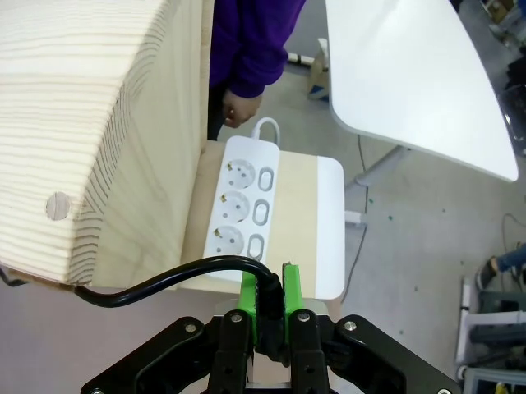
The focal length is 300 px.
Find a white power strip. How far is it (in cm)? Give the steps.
Pixel: (243, 200)
Opposite edges: (214, 195), (273, 203)
Apparent size = √((273 − 214)² + (203 − 195)²) = 60 px
True size ≈ 7.1 cm
Distance from the camera = focal length × true size / apparent size = 300 × 7.1 / 60 = 35.5 cm
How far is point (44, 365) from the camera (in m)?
0.306
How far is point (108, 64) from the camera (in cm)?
8.5
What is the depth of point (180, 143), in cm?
22.5
